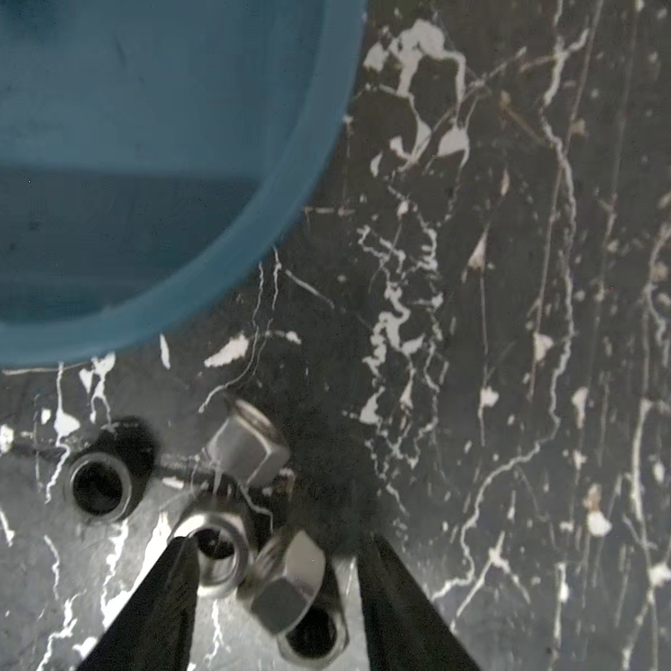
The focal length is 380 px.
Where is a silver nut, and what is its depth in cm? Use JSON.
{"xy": [249, 450], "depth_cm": 9.8}
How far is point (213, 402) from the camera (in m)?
0.120
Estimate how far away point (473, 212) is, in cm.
11.7
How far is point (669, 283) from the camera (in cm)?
11.4
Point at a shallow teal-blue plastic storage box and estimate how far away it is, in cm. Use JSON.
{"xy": [32, 171], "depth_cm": 12.0}
